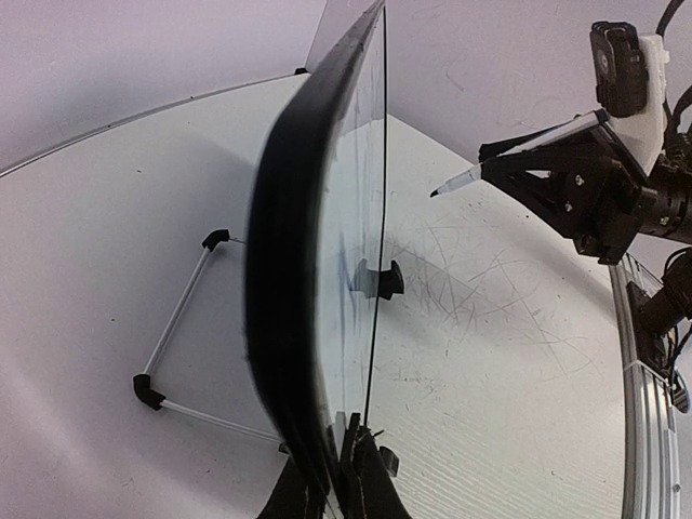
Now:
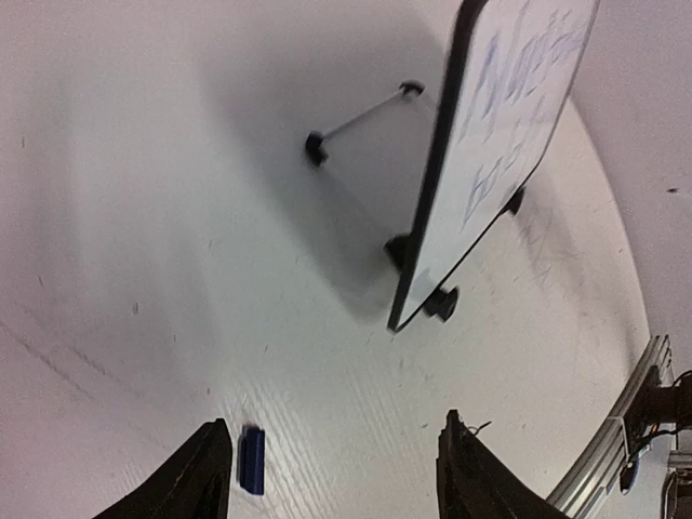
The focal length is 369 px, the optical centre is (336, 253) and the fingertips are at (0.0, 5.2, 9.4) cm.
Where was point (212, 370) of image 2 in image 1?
out of view
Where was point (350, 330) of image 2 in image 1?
out of view
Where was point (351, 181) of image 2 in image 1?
[205, 399]
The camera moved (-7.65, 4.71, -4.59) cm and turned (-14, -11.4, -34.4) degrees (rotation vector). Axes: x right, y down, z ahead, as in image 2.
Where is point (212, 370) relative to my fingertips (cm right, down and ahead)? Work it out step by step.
In image 1: out of view, so can't triangulate
Depth by eye ~ 20.5 cm
Right of the camera ~ -7.5 cm
Down from the camera ~ 7.0 cm
From the fingertips = (right, down, depth) - fingertips = (-7.5, 7.0, 20.5) - (0.0, 5.2, 9.4) = (-7.5, 1.8, 11.1) cm
Between the fingers? no
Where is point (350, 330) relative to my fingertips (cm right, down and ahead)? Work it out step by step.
In image 1: out of view, so can't triangulate
Depth by eye ~ 25.3 cm
Right of the camera = (x - centre x) * depth / focal length = (350 - 336) * 25.3 / 369 = 1.0 cm
Down from the camera = (y - centre y) * depth / focal length = (330 - 253) * 25.3 / 369 = 5.3 cm
From the fingertips = (right, down, depth) - fingertips = (1.0, 5.3, 25.3) - (0.0, 5.2, 9.4) = (1.0, 0.1, 15.9) cm
Between the fingers? no
